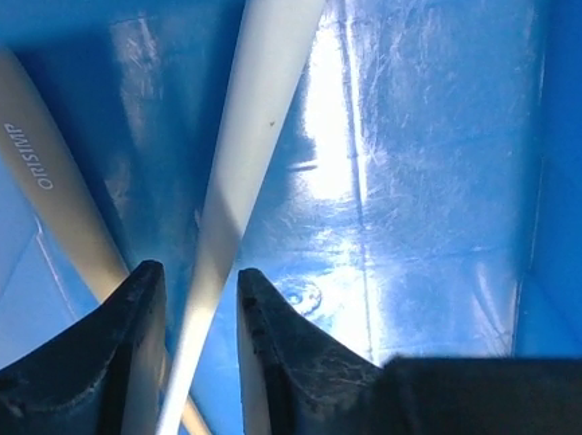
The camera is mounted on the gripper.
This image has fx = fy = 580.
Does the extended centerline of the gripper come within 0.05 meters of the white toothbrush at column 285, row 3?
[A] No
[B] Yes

[A]

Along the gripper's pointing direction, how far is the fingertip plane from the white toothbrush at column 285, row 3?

0.6 inches

